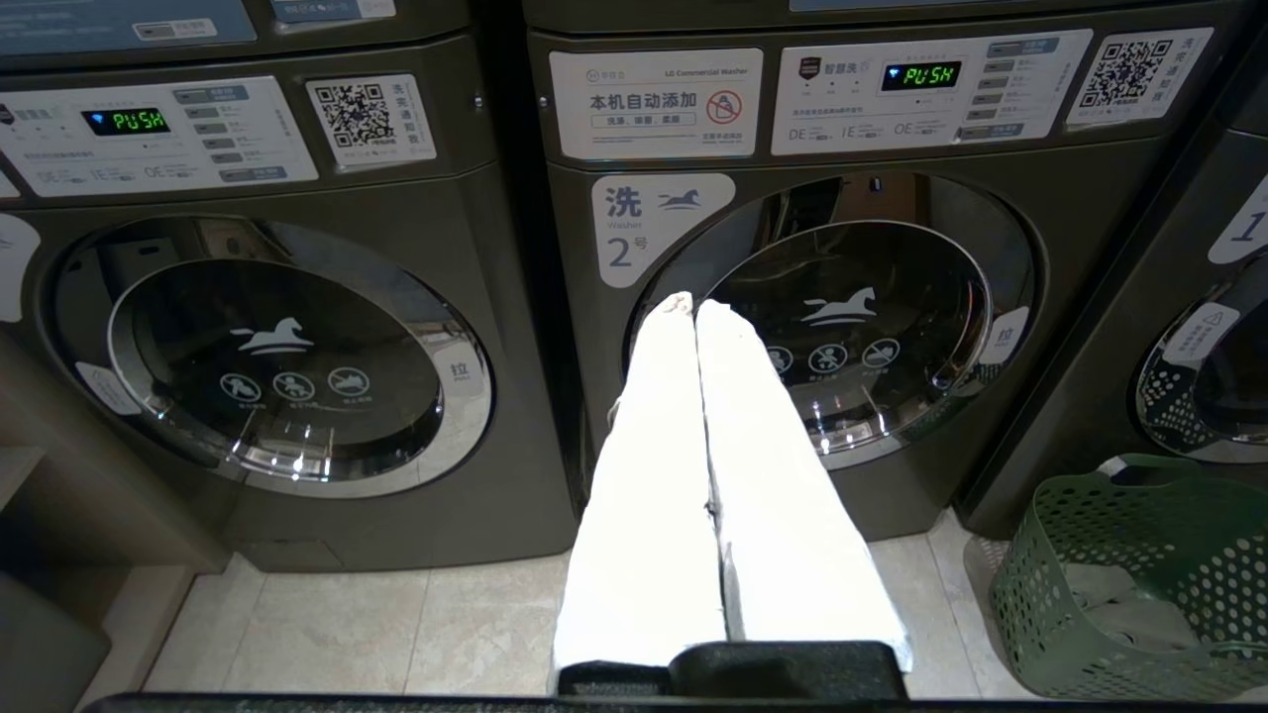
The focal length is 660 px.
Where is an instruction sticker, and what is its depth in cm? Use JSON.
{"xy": [649, 105], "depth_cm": 62.4}
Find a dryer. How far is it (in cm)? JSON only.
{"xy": [860, 171], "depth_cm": 68.2}
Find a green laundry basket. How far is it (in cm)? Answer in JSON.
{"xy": [1182, 531], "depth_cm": 111.1}
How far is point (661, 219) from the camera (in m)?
0.720
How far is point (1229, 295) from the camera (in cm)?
81.8
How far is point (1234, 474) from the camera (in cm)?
107.9
